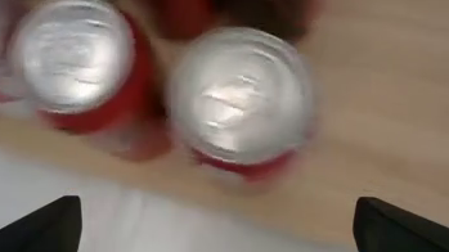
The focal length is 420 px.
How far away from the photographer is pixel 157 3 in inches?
9.55

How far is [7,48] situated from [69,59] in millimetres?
45

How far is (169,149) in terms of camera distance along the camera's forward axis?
28.1cm

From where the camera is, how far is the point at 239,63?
16.9 centimetres

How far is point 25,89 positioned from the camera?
6.85 inches

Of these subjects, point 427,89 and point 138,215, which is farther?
point 138,215

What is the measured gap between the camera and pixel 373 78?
0.943 ft

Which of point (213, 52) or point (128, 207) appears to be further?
point (128, 207)

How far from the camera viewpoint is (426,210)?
0.875ft

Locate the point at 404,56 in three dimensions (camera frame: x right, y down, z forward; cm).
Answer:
(11.4, -4.5, 29.0)

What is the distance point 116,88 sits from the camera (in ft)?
0.563

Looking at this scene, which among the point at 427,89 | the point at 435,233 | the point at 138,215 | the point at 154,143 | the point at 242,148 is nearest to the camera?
the point at 435,233

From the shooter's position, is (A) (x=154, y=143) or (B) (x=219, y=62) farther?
(A) (x=154, y=143)

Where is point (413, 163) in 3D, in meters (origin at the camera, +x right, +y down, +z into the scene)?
(0.114, 0.024, 0.273)

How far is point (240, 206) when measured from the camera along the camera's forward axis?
0.273 meters

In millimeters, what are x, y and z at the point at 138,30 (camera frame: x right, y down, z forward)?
(-40, -43, 187)

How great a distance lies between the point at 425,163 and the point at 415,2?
10.8 centimetres

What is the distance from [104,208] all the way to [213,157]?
0.194m

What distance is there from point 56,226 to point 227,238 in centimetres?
24.1

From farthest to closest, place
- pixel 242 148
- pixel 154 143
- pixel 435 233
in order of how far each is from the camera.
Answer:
pixel 154 143 → pixel 242 148 → pixel 435 233

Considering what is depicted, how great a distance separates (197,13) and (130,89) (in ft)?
0.355

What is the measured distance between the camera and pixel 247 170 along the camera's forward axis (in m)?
0.164

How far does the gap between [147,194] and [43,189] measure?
9.0 centimetres
